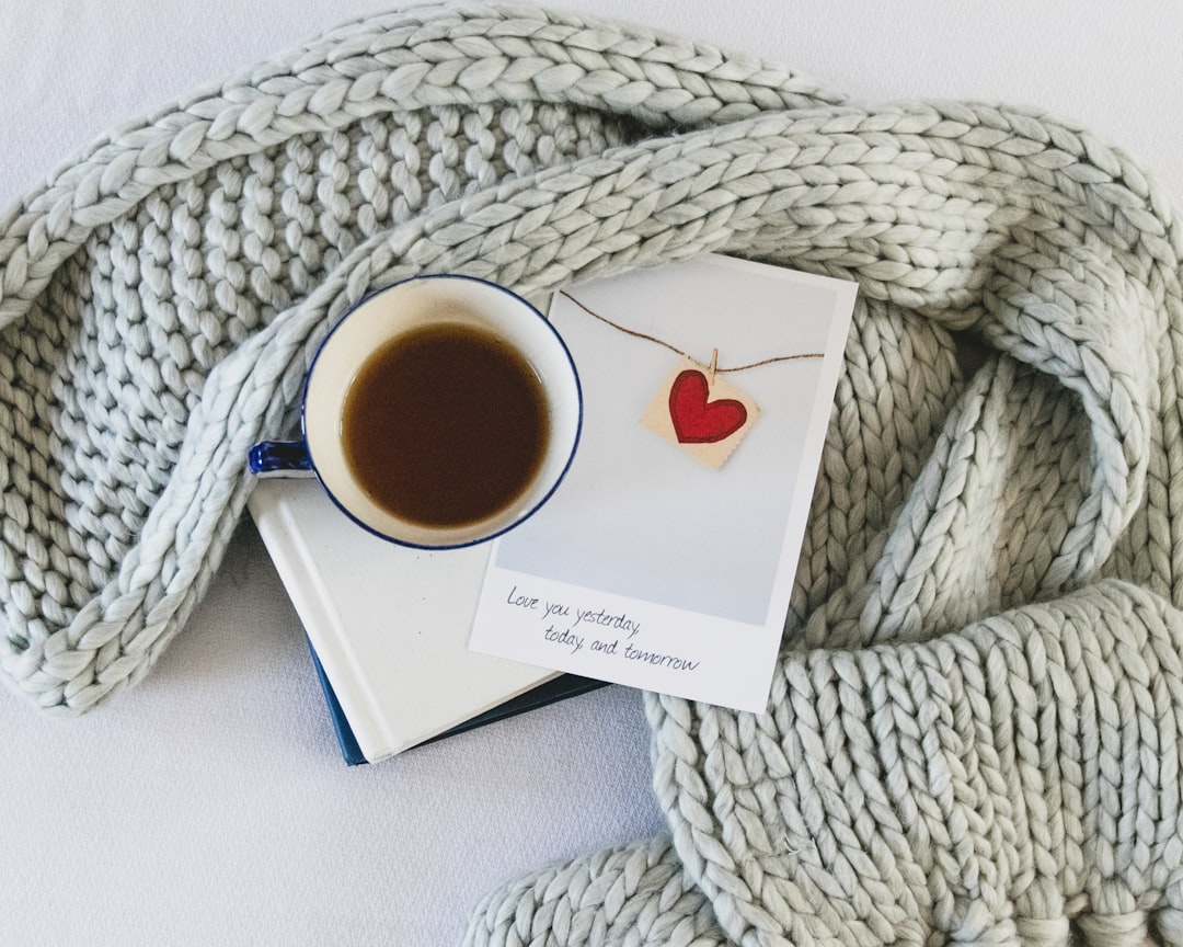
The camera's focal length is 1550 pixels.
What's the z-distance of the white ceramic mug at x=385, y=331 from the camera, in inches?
About 20.0 in.
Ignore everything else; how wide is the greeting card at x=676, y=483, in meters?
About 0.085 m.
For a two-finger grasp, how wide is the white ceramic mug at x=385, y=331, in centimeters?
About 8.7 cm.
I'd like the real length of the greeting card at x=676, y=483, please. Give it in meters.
About 0.157 m.
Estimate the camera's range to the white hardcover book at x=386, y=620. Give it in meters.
About 0.539 m.
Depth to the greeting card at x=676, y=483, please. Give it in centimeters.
About 55.2 cm.
